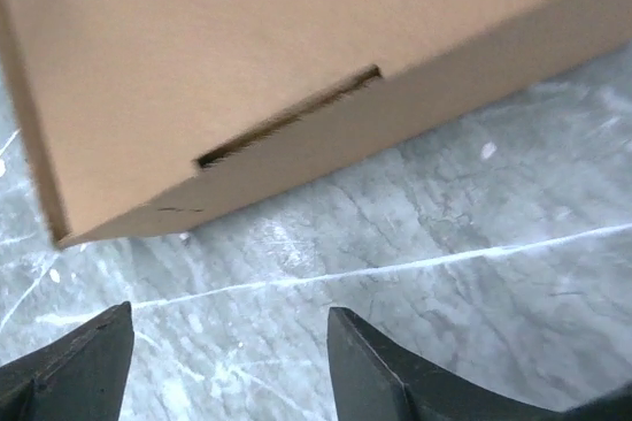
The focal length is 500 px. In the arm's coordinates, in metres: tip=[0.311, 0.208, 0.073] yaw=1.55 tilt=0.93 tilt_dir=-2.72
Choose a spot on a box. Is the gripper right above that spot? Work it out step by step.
Box: at (205, 92)
Where the gripper would land: (312, 295)
Offset right in the picture ≈ -0.007 m
Offset up in the picture ≈ 0.067 m
Picture right, in the arm's axes = (cos(yaw), sin(yaw)) = (cos(1.55), sin(1.55)) = (0.021, 1.000)
Picture up, in the arm's axes = (-sin(yaw), cos(yaw)) = (-1.000, 0.021)
Move = offset right · picture right + offset up · picture up = -0.007 · (0.021, 1.000) + 0.067 · (-1.000, 0.021) = (-0.067, -0.006) m
New position = tip + move = (0.311, 0.208) + (-0.067, -0.006) = (0.244, 0.202) m
Distance to move = √((-0.067)² + (-0.006)²) = 0.067 m
Lined up (within 0.02 m)? 0.067 ≥ 0.02, so no
